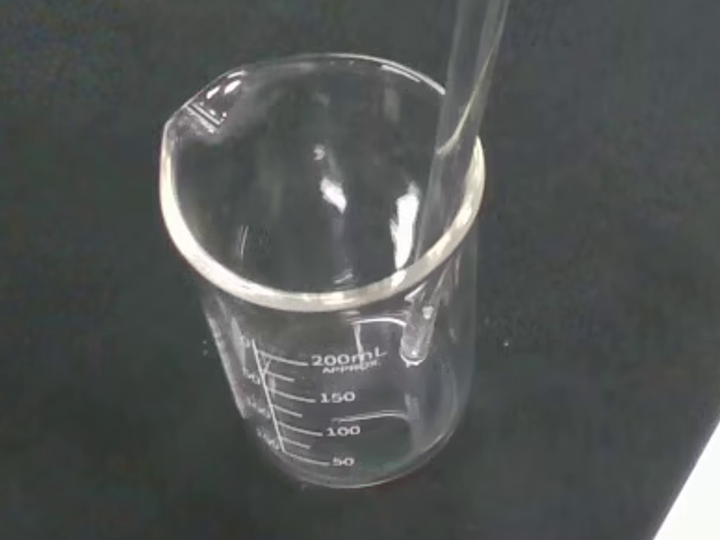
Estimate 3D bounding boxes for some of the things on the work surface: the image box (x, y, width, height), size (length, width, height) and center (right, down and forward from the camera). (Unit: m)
glass beaker: [160, 56, 324, 430]; [0.068, 0.062, 0.096]; [-0.006, 0.006, 0.280] m

